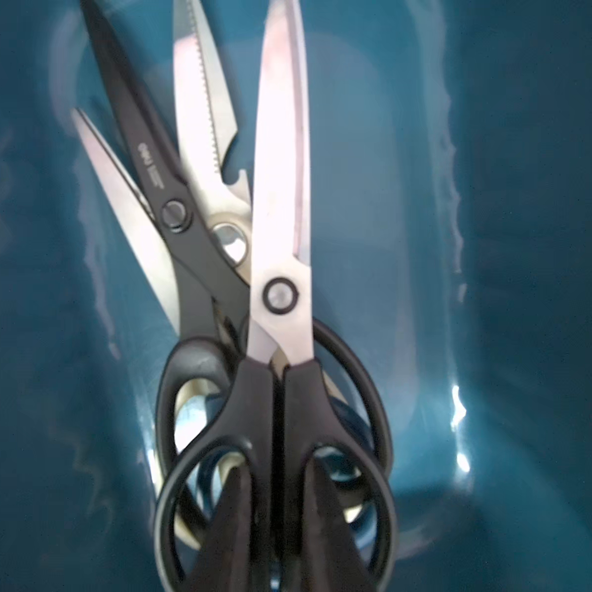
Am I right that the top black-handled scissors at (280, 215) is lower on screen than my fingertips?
No.
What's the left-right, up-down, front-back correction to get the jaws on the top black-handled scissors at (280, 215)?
Right by 0.3 centimeters; up by 6.6 centimeters; forward by 2.5 centimeters.
